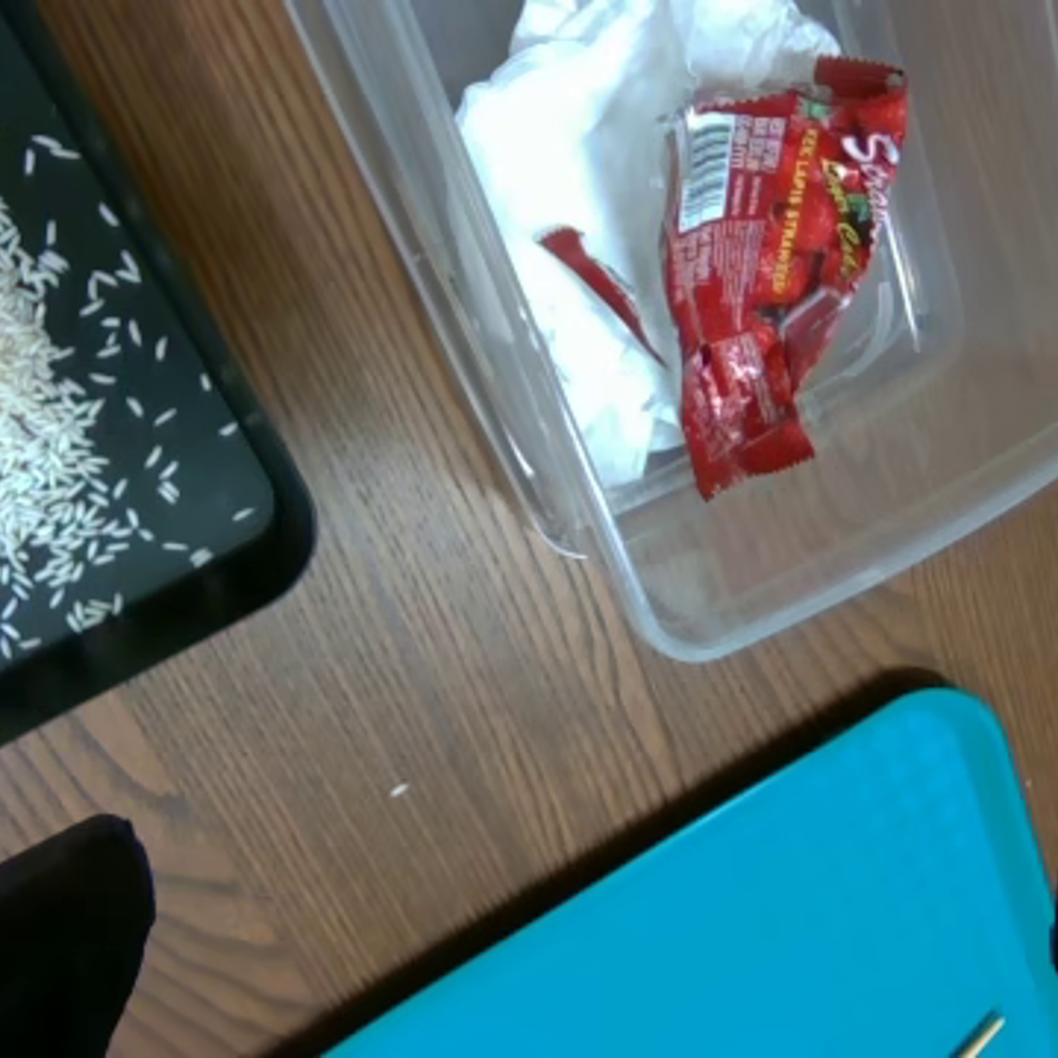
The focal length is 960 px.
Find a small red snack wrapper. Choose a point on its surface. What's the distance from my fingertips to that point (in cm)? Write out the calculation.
Where the fingertips would meet: pixel (598, 870), depth ≈ 9.5 cm
Small red snack wrapper: pixel (789, 157), depth ≈ 26.7 cm
Ahead = object depth − fingertip depth = 26.7 − 9.5 = 17.2 cm
Right of the fingertips ≈ 5.2 cm
Down from the fingertips ≈ -13.9 cm
Distance = √(ahead² + right² + down²) = √(17.2² + 5.2² + (-13.9)²) = 22.7 cm
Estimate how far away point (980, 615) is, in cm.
42.2
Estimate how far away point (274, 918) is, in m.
0.335
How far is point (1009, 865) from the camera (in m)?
0.456
